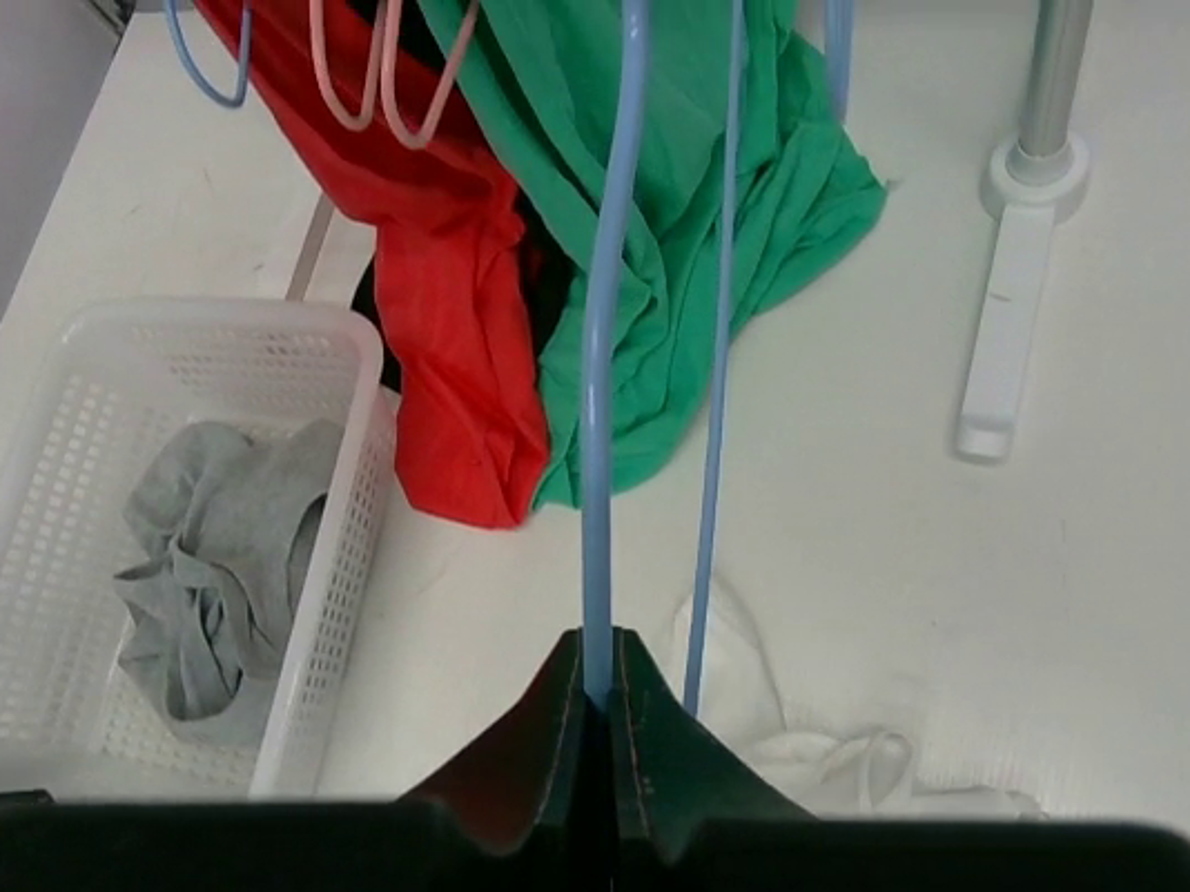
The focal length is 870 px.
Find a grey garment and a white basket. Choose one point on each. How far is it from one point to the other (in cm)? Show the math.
Grey garment: pixel (226, 511), depth: about 54.8 cm
White basket: pixel (47, 712), depth: about 60.1 cm
Gap in the image plane: about 20.3 cm
Depth gap = 60.1 - 54.8 = 5.3 cm
Distance = sqrt(gap in the image plane^2 + depth gap^2) = sqrt(20.3^2 + 5.3^2) = 21.0 cm
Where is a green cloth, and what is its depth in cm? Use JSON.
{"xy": [547, 56], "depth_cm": 34.1}
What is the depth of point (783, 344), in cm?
55.8
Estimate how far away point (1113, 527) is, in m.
0.476
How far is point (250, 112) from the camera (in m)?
0.748
